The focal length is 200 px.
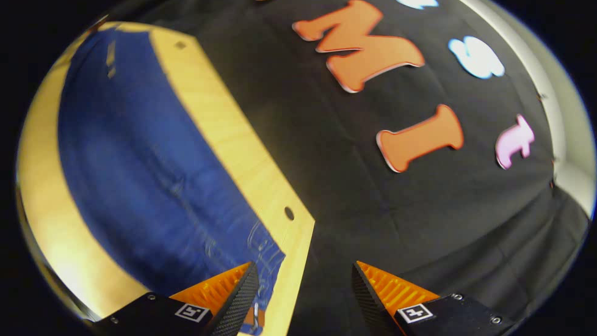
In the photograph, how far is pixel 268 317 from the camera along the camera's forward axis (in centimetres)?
26.9

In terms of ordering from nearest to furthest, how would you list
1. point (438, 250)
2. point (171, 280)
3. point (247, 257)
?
point (171, 280) < point (247, 257) < point (438, 250)

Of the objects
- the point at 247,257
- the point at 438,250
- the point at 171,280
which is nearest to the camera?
the point at 171,280

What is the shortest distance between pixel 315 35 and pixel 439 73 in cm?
41.8

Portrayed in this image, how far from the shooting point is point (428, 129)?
0.499 m

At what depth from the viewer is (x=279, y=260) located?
410 millimetres

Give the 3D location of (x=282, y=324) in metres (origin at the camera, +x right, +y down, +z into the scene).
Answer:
(-0.037, 0.368, 0.283)

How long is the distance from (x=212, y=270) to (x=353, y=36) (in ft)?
2.438

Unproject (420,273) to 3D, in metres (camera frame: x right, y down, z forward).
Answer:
(0.436, 0.416, 0.496)

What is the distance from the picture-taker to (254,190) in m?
0.508

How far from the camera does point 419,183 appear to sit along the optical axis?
56.2 cm

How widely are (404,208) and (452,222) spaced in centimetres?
21.5

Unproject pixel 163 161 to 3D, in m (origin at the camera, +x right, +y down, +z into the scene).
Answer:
(-0.232, -0.017, 0.280)

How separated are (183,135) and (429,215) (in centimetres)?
79.3

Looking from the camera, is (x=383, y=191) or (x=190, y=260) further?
(x=383, y=191)

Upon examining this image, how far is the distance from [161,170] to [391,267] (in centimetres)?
74.2

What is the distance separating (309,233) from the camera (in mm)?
653

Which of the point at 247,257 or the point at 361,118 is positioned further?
the point at 361,118

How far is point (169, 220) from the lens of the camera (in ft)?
0.802

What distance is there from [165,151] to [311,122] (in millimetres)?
414

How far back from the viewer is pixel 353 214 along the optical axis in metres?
0.653

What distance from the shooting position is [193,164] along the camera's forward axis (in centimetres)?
34.7

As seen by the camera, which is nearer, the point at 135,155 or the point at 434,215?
the point at 135,155
